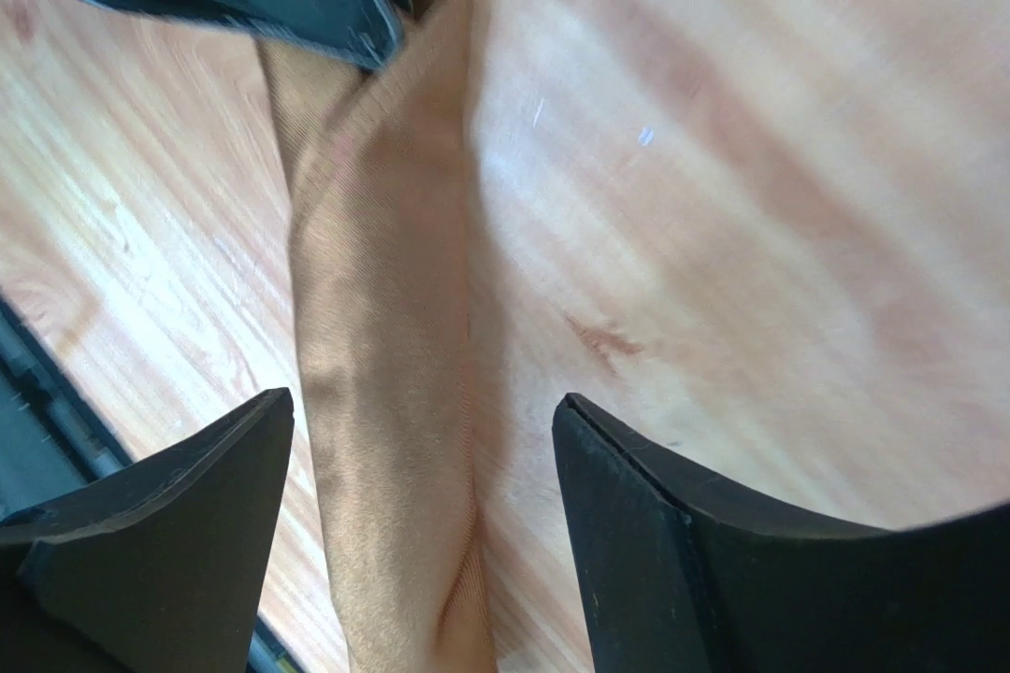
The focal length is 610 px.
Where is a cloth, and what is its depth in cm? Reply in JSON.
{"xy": [373, 132], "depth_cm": 15.8}
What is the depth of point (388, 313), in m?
0.171
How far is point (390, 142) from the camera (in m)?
0.163
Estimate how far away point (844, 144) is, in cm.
14.8
